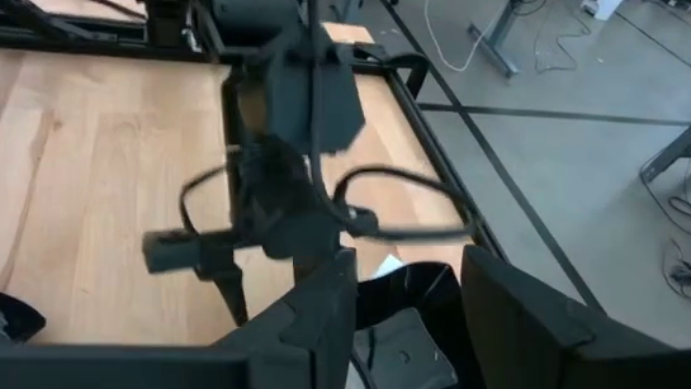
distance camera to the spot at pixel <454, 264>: 50.0 cm
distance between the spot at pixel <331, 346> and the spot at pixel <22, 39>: 69.5 cm
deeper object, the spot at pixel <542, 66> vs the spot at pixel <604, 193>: the spot at pixel <542, 66>
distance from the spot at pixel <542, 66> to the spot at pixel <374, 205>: 326.8 cm
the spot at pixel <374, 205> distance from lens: 53.4 cm
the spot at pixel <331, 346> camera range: 7.2 cm
